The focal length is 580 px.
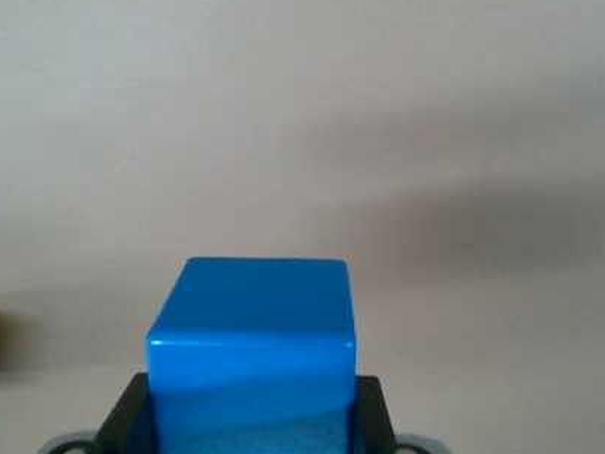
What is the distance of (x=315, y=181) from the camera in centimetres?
36.5

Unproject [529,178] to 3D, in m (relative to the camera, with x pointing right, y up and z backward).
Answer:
(0.140, 0.030, -0.355)

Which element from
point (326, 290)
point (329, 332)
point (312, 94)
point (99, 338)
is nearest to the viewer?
point (329, 332)

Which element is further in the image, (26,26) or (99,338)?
(99,338)

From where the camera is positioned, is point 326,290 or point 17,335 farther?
point 17,335

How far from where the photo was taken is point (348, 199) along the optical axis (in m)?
0.367

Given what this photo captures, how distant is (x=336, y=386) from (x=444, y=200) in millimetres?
247

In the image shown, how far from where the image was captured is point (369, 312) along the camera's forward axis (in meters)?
0.387

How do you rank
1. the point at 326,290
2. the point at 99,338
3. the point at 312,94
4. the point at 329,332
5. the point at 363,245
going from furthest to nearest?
the point at 99,338 > the point at 363,245 > the point at 312,94 > the point at 326,290 > the point at 329,332

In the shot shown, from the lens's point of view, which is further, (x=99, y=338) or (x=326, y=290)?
(x=99, y=338)

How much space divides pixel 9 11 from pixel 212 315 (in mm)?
305

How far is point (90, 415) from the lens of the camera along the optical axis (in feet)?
1.392

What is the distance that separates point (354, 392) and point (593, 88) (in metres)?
0.283

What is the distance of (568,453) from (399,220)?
203 millimetres

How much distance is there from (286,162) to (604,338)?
236 millimetres

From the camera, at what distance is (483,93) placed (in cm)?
34.3

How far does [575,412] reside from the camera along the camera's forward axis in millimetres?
395

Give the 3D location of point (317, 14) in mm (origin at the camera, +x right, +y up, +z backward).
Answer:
(9, 127, -338)

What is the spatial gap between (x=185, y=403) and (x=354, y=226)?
245mm

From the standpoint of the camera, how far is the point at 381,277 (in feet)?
1.244

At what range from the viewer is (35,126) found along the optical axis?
369mm

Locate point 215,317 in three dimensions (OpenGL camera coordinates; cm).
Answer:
(-2.1, -2.2, -14.3)

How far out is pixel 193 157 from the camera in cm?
36.7
